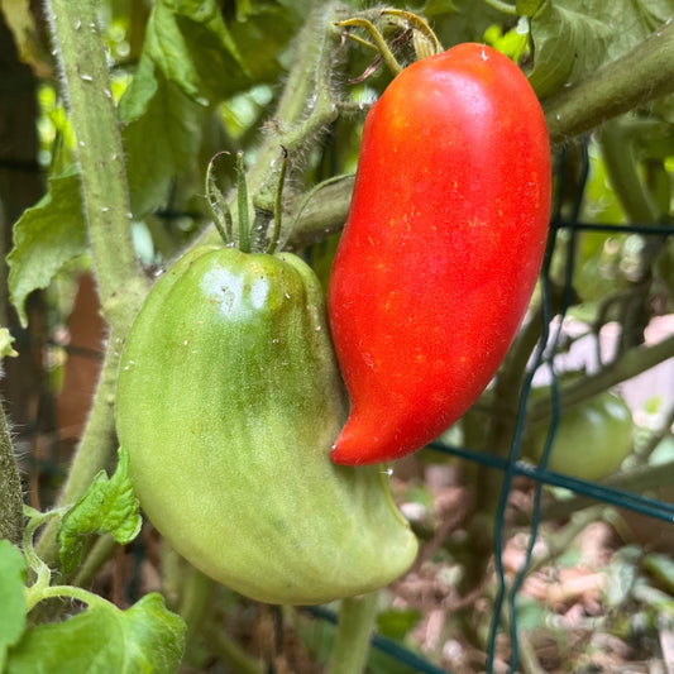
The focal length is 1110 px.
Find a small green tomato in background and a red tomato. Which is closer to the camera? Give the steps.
Small green tomato in background: at (586, 438), depth ≈ 48.2 cm
Red tomato: at (438, 245), depth ≈ 28.1 cm
Comparison: 28.1 < 48.2
Closer to the camera: red tomato
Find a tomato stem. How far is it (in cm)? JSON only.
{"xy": [278, 202], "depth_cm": 30.2}
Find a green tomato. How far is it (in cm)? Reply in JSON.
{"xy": [253, 434], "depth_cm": 29.8}
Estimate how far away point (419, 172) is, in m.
0.281
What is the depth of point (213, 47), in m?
0.401
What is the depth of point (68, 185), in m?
0.377
